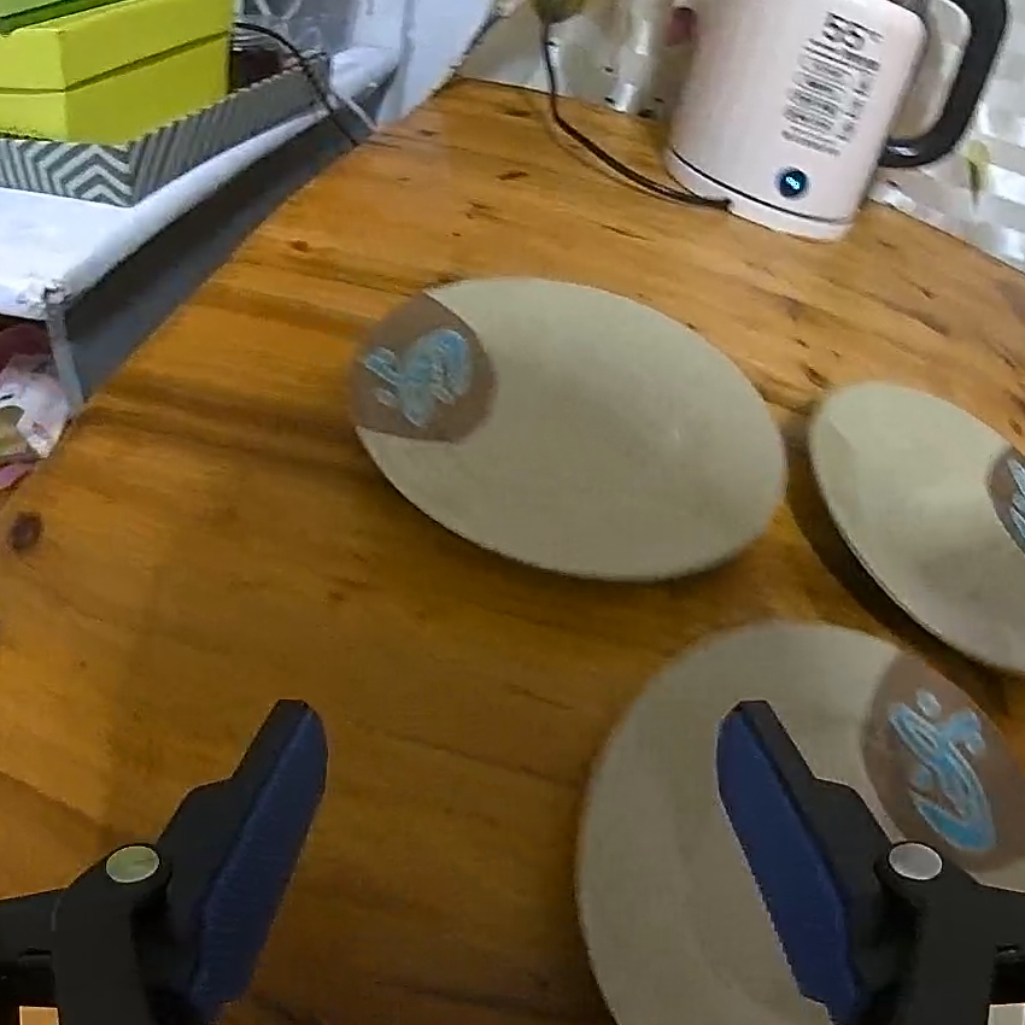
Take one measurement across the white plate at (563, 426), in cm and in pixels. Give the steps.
Real span ≈ 15.0 cm
Edge pixels: (352, 370), (784, 486)
Span in the image = √((784 - 352)² + (486 - 370)²) = 447 px
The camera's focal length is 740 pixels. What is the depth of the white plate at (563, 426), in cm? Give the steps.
Distance from the camera = focal length · real span / span in the image = 740 · 15.0 / 447 = 24.8 cm
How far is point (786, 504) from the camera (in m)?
0.26
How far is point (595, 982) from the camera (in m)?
0.15
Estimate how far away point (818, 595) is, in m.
0.24
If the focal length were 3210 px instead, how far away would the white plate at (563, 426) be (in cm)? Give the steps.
Distance from the camera = focal length · real span / span in the image = 3210 · 15.0 / 447 = 107.7 cm
